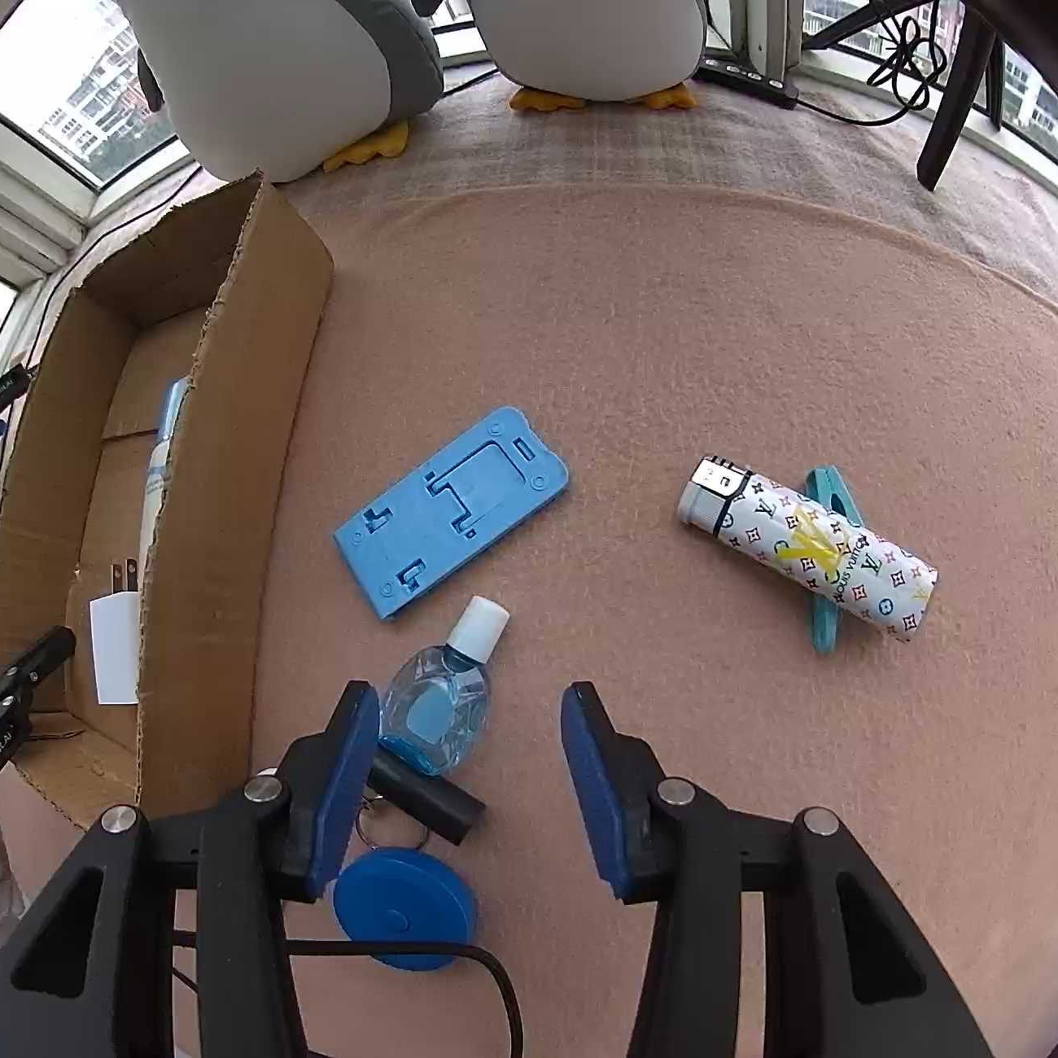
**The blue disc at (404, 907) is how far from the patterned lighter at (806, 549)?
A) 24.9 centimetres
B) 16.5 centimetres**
B)

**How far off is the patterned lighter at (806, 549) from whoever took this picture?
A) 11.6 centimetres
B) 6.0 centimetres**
A)

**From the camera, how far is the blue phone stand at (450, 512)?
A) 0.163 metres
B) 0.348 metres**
A)

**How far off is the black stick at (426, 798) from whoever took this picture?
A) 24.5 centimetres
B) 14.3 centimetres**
B)

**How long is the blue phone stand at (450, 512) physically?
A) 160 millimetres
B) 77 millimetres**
B)

